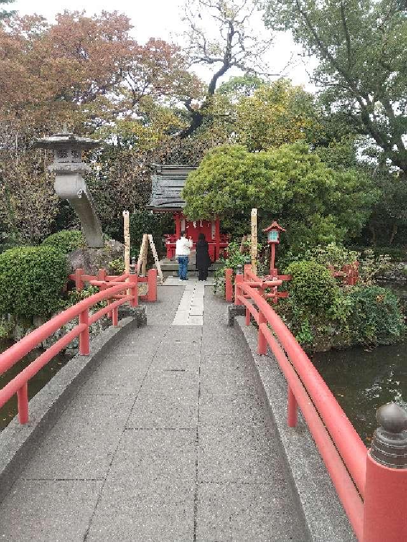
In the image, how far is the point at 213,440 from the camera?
12.3 ft

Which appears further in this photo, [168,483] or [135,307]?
[135,307]

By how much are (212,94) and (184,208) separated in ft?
39.8

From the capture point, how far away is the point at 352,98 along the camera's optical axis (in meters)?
18.0

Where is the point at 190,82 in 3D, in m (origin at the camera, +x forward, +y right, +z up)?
(22.81, -0.71, 10.30)

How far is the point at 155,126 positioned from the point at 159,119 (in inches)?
16.5

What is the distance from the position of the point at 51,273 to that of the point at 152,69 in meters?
14.5

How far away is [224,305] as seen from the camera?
1102 cm

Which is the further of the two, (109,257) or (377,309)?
(109,257)

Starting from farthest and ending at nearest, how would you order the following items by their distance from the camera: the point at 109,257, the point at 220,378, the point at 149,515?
1. the point at 109,257
2. the point at 220,378
3. the point at 149,515

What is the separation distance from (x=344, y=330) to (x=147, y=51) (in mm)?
17288

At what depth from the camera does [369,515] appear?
169 centimetres

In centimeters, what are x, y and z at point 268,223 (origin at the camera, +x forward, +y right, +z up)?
(1433, 221, 163)

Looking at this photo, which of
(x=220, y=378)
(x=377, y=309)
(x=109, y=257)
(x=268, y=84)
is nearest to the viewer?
(x=220, y=378)

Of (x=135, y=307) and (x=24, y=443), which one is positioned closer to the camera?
(x=24, y=443)

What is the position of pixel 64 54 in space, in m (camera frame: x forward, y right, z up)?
(20.23, -6.72, 10.46)

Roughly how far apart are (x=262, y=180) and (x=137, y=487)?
38.2 ft

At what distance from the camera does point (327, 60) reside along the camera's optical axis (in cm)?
1686

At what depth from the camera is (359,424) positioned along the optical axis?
320 inches

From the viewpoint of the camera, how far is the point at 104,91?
2178 centimetres

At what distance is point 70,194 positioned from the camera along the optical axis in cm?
1116

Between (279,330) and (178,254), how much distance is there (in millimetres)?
10990

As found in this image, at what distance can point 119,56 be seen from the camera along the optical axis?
20.3 metres
